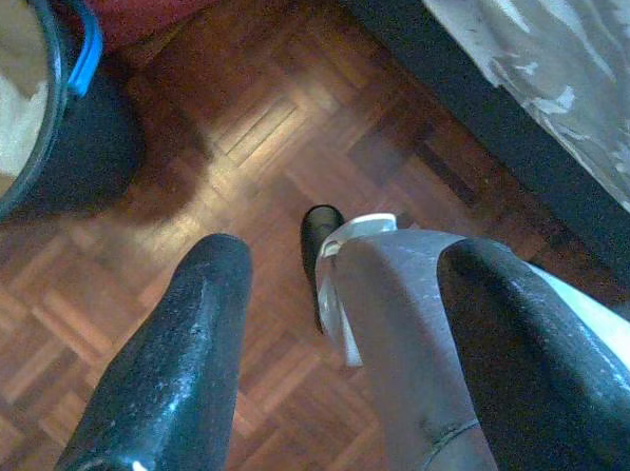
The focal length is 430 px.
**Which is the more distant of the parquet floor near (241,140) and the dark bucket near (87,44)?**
The parquet floor is further.

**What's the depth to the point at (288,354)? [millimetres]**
Approximately 649 millimetres.

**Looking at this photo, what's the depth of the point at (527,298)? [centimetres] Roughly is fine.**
7 centimetres from the camera.

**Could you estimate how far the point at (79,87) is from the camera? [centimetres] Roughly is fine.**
Looks like 35 centimetres.

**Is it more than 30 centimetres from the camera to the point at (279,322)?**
yes

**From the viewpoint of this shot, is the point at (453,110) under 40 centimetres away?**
no

